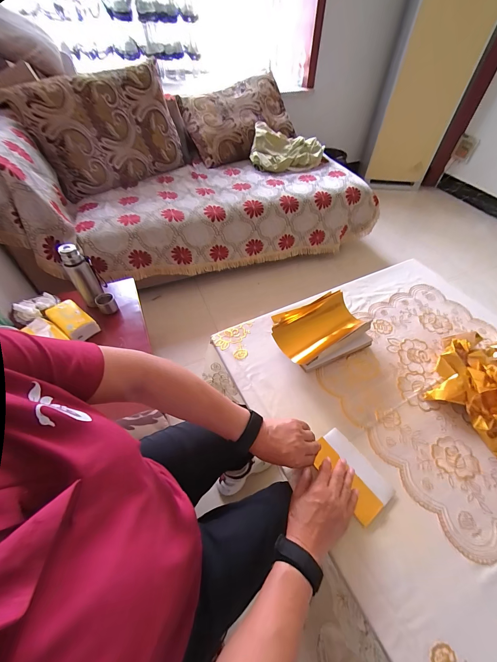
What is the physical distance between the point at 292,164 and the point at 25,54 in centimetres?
143.7

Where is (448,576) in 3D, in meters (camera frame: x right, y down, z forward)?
(0.288, 0.355, 0.364)

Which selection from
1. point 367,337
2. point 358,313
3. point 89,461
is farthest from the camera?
point 358,313

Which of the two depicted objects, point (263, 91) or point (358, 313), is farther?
point (263, 91)

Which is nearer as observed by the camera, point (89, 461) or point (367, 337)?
point (89, 461)

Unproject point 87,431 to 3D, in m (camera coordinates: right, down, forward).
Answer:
(-0.144, 0.091, 0.242)

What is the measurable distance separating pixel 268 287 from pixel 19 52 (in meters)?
1.71

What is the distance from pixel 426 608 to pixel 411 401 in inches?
12.35

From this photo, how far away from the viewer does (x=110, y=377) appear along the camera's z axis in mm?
334

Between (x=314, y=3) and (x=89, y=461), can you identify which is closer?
(x=89, y=461)

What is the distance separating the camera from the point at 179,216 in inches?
50.20

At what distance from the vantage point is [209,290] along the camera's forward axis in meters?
1.47

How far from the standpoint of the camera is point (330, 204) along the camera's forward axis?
1419 mm

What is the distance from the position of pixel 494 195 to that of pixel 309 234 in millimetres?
1388

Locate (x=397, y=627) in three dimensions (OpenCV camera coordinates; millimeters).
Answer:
(196, 389, 331)

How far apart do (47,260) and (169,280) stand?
0.50 meters

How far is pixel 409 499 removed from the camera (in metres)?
0.43

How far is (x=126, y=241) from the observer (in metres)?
1.21

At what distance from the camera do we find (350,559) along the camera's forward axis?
38.0 cm

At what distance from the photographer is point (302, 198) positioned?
4.515 feet

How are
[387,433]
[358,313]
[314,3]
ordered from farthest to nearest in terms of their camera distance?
[314,3]
[358,313]
[387,433]

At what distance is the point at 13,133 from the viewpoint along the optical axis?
3.923 feet

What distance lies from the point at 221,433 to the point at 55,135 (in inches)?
63.23
